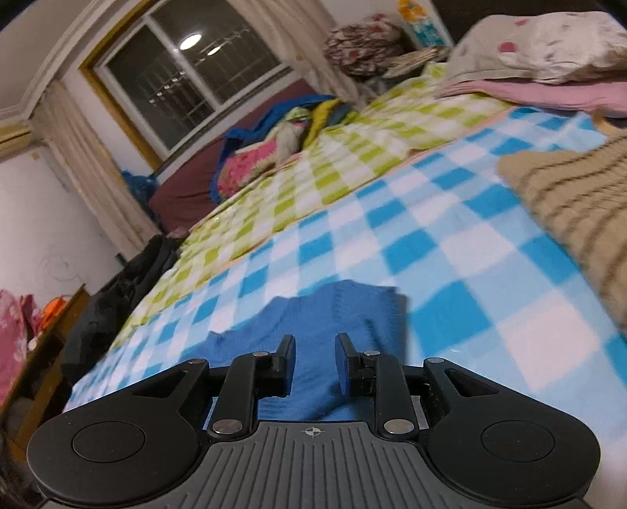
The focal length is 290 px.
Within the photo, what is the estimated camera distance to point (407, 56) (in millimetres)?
1145

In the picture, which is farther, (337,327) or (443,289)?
(337,327)

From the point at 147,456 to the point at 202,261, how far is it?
0.712 meters

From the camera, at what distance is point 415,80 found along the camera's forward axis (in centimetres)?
94.6

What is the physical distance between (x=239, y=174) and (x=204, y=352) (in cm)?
153.3

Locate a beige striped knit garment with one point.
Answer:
(568, 204)

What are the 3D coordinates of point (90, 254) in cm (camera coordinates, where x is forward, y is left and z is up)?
(192.5, 187.4, 13.1)

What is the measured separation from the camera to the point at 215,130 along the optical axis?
1.966m

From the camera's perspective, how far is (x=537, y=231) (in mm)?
195

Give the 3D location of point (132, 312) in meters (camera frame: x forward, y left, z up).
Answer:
(0.827, 0.601, -0.139)

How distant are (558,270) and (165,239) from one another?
3.676 feet

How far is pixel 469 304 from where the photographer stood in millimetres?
191

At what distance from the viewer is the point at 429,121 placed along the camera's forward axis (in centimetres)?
55.7

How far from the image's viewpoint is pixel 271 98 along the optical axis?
1780mm

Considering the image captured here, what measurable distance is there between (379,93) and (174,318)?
5.823 ft

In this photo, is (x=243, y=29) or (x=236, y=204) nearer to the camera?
(x=236, y=204)

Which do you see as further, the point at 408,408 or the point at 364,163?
the point at 364,163

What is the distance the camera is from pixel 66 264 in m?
1.660
